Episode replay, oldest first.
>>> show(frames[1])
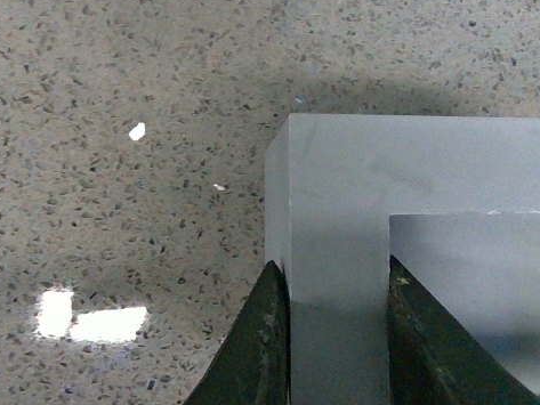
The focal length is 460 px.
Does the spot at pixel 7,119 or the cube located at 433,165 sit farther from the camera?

spot at pixel 7,119

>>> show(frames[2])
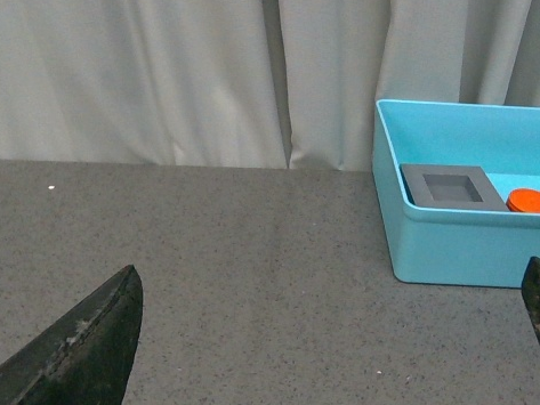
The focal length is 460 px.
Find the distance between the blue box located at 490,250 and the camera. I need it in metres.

0.43

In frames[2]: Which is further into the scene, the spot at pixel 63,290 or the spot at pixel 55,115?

spot at pixel 55,115

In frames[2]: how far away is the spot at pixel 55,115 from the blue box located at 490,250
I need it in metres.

0.57

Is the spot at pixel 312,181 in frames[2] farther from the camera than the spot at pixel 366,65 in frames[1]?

Yes.

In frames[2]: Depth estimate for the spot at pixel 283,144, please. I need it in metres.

0.63

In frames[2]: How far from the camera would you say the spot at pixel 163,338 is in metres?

0.41

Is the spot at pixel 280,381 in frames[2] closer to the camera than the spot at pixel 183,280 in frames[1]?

No.

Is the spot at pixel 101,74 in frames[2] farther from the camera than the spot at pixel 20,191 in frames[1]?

Yes.

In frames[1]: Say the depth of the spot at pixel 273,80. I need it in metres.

0.17

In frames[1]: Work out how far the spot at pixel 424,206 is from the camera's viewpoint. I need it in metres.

0.09

